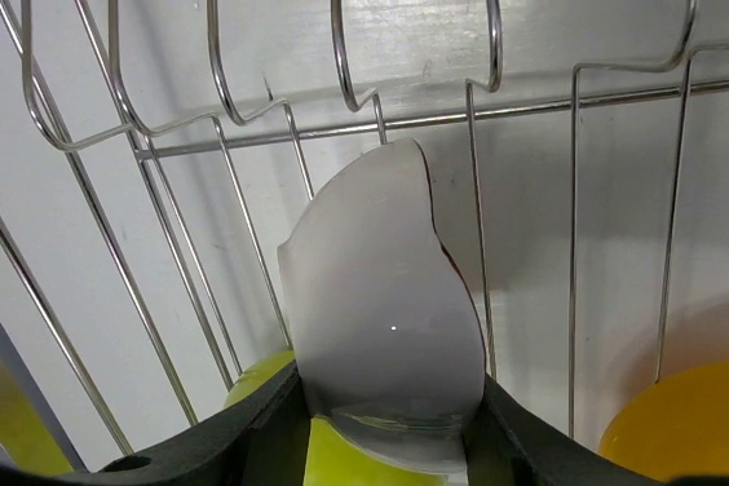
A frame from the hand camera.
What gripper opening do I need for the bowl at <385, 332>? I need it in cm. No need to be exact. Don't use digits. Five centimetres.
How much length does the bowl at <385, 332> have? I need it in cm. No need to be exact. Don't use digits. Eight centimetres.
